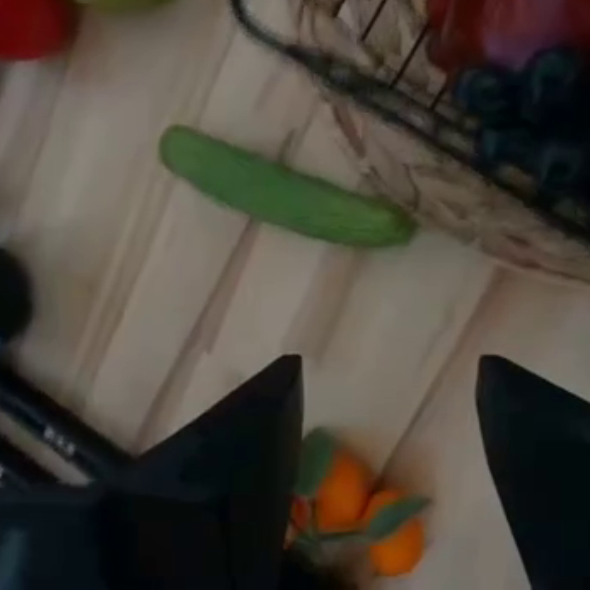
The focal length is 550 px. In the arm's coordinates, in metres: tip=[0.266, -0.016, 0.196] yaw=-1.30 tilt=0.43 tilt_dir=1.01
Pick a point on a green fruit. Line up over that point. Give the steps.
Green fruit: at (283, 196)
Where the gripper would land: (476, 309)
Offset right in the image ≈ -0.102 m
Offset up in the image ≈ 0.063 m
Image right, in the arm's axes = (cos(yaw), sin(yaw)) = (cos(-1.30), sin(-1.30)) = (0.267, -0.964)
Image up, in the arm's axes = (-sin(yaw), cos(yaw)) = (0.964, 0.267)
Move = offset right × image right + offset up × image up = -0.102 × (0.267, -0.964) + 0.063 × (0.964, 0.267) = (0.033, 0.115) m
Goal = tip + move = (0.266, -0.016) + (0.033, 0.115) = (0.299, 0.099) m
Distance to move = √(0.033² + 0.115²) = 0.120 m
Lined up before moving (within 0.02 m)? 0.120 ≥ 0.02, so no
